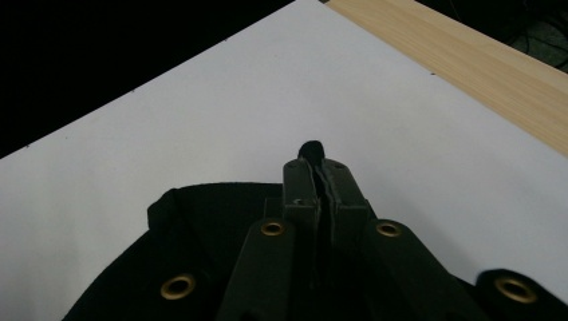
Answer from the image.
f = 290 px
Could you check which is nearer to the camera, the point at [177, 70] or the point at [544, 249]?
the point at [544, 249]

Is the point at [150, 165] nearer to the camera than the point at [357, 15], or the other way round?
the point at [150, 165]

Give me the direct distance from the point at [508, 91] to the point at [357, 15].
194 millimetres

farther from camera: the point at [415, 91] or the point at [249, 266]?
the point at [415, 91]

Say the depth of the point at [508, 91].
262 millimetres

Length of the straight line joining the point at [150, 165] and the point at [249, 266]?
243 millimetres

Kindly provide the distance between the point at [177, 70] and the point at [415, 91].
259 millimetres

